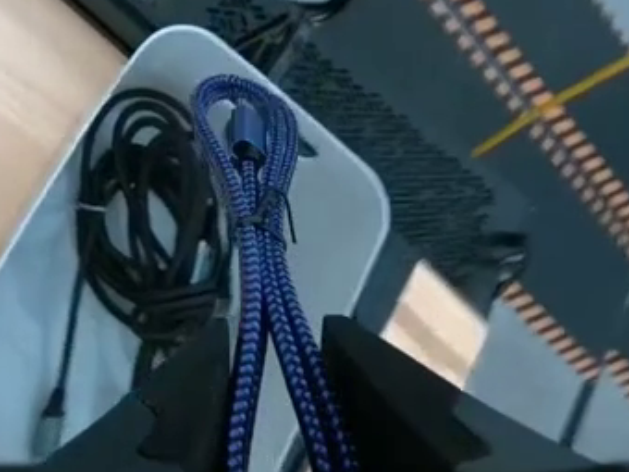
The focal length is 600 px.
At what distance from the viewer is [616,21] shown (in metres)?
2.149

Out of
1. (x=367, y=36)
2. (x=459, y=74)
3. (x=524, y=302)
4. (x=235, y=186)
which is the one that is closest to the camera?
(x=235, y=186)

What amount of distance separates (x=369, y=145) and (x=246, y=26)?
0.453 meters

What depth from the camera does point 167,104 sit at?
25.6cm

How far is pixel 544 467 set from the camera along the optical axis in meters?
0.061

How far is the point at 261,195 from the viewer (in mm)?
131

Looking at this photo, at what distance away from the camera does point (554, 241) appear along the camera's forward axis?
1930 mm

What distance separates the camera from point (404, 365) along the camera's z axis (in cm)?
8.6

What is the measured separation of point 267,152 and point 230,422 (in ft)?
0.242

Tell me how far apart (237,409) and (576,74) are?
214.4cm

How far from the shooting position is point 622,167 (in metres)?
2.166

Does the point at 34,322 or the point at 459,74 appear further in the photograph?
the point at 459,74

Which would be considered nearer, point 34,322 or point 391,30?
point 34,322

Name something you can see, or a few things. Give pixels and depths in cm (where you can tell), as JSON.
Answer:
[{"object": "blue-purple braided USB-C cable", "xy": [263, 254]}, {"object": "white bin", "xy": [8, 347], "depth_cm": 25.1}]

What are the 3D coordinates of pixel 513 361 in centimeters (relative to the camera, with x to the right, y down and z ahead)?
(54.6, 35.5, 180.3)

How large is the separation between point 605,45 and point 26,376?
2.232 meters

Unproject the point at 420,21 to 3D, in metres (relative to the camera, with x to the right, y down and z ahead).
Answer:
(0.262, -0.548, 1.595)

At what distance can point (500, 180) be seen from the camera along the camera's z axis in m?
0.896
